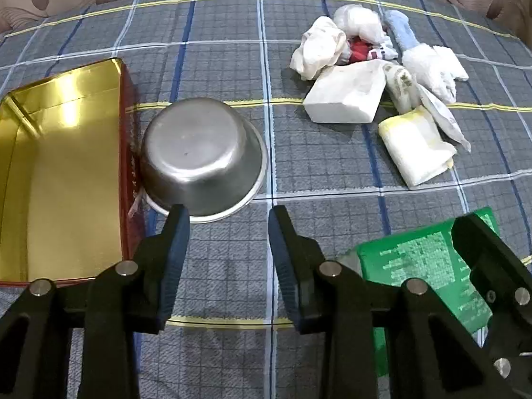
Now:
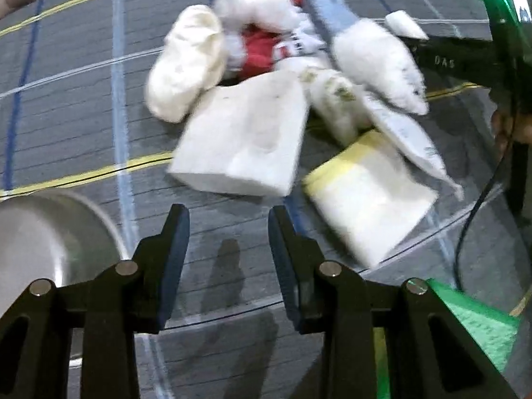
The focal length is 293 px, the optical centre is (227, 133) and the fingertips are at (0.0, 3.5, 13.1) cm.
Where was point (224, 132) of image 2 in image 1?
[340, 86]
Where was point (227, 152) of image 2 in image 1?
[342, 94]
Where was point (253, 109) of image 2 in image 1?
[357, 76]
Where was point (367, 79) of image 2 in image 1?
[420, 77]
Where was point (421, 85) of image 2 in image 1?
[452, 85]
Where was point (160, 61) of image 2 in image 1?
[307, 41]
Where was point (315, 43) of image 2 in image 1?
[392, 53]
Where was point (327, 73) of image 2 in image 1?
[397, 66]
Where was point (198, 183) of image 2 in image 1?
[319, 114]
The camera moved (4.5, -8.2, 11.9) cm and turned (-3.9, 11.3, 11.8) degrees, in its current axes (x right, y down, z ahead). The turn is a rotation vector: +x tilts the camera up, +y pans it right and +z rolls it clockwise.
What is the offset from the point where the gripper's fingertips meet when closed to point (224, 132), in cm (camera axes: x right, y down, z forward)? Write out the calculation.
Match in image 1: (340, 86)
Lens distortion: too large to triangulate
Depth ≈ 16.2 cm
Right of the camera = (x - centre x) * depth / focal length = (224 - 227) * 16.2 / 293 = -0.2 cm
Down from the camera = (y - centre y) * depth / focal length = (132 - 133) * 16.2 / 293 = -0.1 cm
Offset = (right, down, depth) - fingertips = (-0.2, -0.1, 16.2) - (0.0, 3.5, 13.1) = (-0.2, -3.6, 3.1) cm
Would closing now pinch that exact spot? no
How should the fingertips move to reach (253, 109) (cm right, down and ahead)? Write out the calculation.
Match in image 1: (357, 76)
Lens distortion: too large to triangulate
Depth ≈ 15.9 cm
Right of the camera = (x - centre x) * depth / focal length = (253 - 227) * 15.9 / 293 = 1.4 cm
Down from the camera = (y - centre y) * depth / focal length = (109 - 133) * 15.9 / 293 = -1.3 cm
Offset = (right, down, depth) - fingertips = (1.4, -1.3, 15.9) - (0.0, 3.5, 13.1) = (1.4, -4.8, 2.8) cm
Would closing now pinch that exact spot? no
